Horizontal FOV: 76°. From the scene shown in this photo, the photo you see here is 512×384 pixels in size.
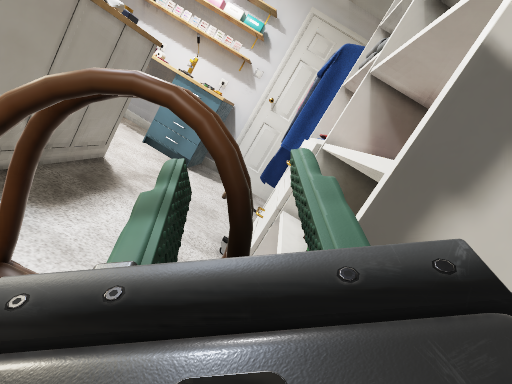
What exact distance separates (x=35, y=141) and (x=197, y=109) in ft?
0.295

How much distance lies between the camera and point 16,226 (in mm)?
185

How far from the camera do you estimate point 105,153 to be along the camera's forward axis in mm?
2332

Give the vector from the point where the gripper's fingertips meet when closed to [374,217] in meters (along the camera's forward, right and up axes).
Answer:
(0.176, 0.130, -0.036)

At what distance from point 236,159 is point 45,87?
0.249 ft

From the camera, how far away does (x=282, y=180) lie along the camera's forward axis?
59.80 inches

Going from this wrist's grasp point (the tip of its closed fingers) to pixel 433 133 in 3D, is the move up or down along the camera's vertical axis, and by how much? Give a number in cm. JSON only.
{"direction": "up", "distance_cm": 4.7}

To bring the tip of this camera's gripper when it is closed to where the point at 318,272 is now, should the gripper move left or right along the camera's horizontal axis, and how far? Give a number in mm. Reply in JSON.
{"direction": "right", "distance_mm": 22}

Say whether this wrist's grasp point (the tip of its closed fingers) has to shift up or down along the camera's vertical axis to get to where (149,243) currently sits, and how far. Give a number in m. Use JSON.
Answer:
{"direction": "down", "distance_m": 0.027}

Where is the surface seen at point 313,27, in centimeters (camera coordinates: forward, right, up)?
(350.2, 61.0, 174.6)

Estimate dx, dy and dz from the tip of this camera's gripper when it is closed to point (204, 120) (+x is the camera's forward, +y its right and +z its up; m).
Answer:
(-0.035, -0.012, 0.018)

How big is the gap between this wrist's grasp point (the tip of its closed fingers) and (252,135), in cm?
364.9

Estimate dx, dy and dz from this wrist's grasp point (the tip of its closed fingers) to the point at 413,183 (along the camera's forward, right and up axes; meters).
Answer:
(0.167, 0.166, -0.002)

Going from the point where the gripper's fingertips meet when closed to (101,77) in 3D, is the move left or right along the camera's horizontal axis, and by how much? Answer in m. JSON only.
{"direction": "left", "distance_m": 0.050}

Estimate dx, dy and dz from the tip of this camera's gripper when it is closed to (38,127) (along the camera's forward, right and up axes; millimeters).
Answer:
(-8, -94, 20)

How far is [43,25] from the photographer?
129.3cm

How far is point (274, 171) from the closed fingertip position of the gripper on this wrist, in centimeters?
205.7

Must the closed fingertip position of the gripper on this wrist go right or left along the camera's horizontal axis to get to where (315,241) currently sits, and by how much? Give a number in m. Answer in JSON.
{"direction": "right", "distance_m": 0.027}

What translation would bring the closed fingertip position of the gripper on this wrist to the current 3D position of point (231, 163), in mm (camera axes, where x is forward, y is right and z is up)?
(-33, -2, 1)
